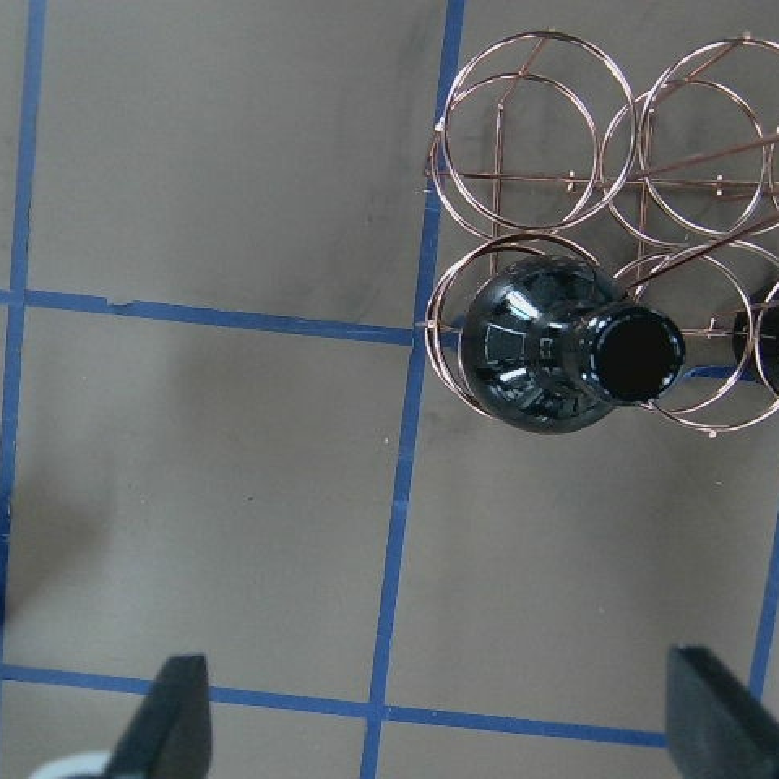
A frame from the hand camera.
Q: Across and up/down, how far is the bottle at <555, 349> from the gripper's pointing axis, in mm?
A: 48 millimeters to the right, 63 millimeters up
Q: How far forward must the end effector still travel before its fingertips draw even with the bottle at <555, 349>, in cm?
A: Approximately 9.7 centimeters
